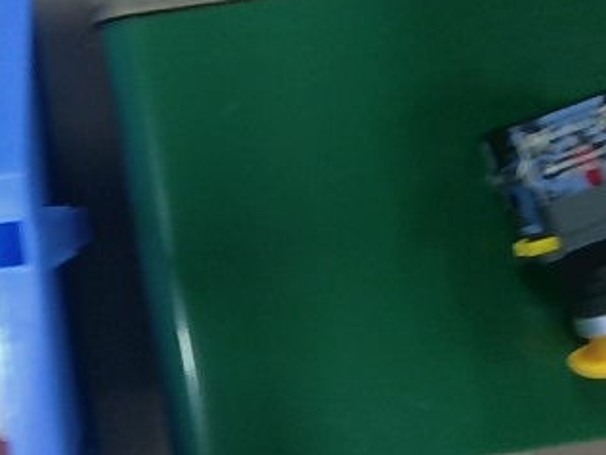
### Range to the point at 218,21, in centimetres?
27.4 centimetres

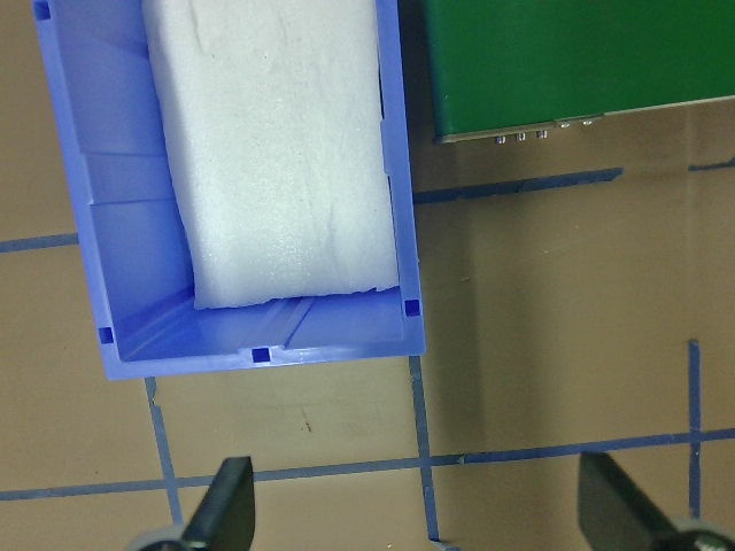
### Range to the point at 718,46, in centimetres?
35.2 centimetres

